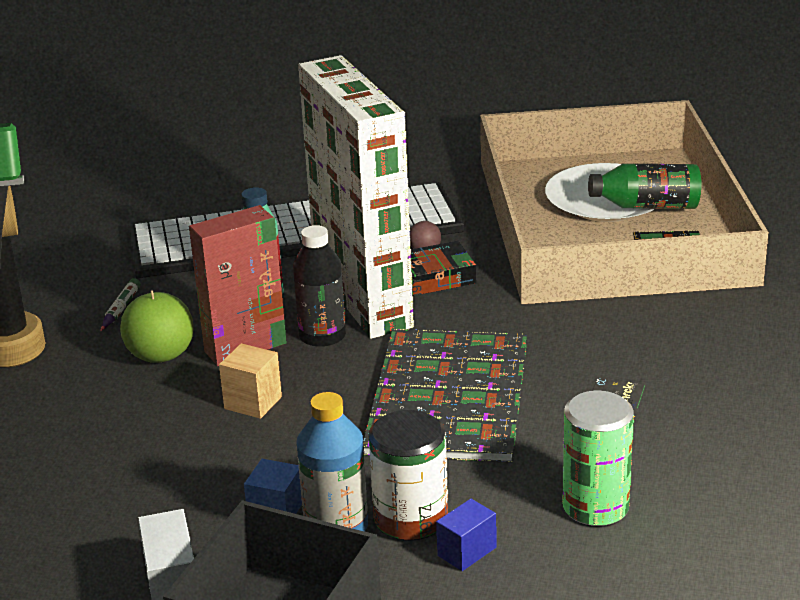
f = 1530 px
If I'm looking through this camera, how far away is the box near (359,189)?
Answer:
173 cm.
Estimate the distance between the camera and the cube near (274,486).
Answer:
151 cm.
depth of the bottle near (319,290)
Answer:
177 cm.
Between the spot at (763,551) and the book near (456,388), which is nearer the lens?
Answer:
The spot at (763,551).
The spot at (164,229) nearer to the lens than the spot at (255,440)? Answer yes or no.
Answer:
No.
how far between the bottle near (319,290) and the box near (359,189)
Answer:
13 cm.
Say the depth of the spot at (317,182).
Answer:
187 cm.
